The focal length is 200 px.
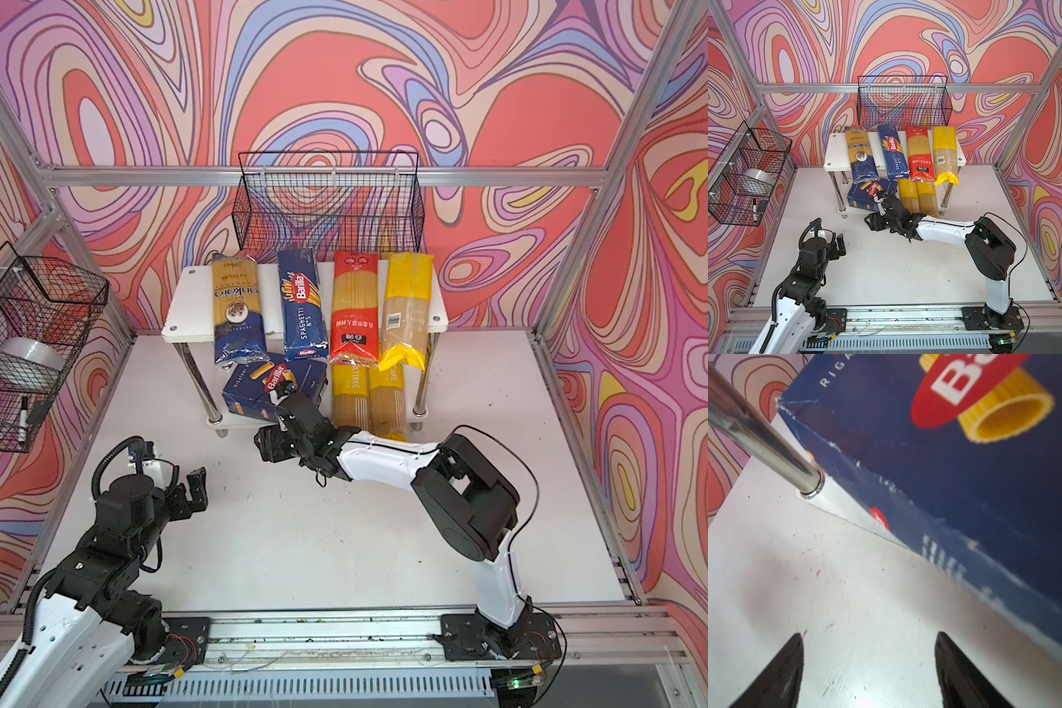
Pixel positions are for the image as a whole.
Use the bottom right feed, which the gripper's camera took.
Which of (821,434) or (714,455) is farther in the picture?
(714,455)

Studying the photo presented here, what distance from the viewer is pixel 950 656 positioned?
79 mm

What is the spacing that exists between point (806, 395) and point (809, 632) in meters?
0.211

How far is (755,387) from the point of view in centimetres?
40.9

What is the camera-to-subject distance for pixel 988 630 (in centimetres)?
16.1

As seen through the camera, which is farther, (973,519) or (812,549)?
(812,549)

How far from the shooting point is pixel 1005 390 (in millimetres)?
65

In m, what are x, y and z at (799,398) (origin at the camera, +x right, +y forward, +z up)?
(-0.050, 0.111, 0.072)

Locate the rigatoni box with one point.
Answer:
[1022,492]

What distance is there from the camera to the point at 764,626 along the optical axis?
238 mm

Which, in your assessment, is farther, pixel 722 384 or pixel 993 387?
pixel 722 384

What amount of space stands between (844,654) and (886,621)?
53mm

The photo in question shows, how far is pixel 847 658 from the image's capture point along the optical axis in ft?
0.626

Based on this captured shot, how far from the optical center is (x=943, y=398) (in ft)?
0.244

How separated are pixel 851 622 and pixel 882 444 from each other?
0.576 feet

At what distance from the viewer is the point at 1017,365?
0.220 feet

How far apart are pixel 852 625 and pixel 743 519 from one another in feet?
0.901

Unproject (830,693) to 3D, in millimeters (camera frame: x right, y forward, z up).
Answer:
(-53, 185, -146)
